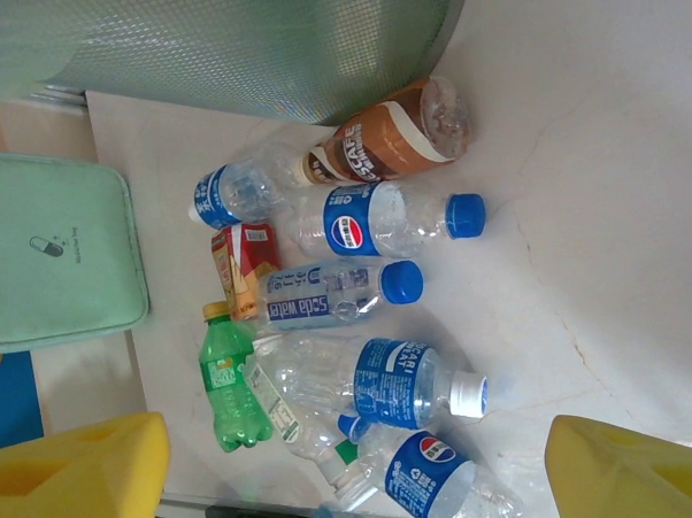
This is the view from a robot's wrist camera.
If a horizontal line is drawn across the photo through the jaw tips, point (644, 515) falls below it.
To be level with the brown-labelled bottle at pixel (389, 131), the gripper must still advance 0.242m.
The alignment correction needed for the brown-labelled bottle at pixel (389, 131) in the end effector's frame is 0.021m to the right and 0.023m up.
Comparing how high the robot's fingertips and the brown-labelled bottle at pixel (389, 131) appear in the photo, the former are lower.
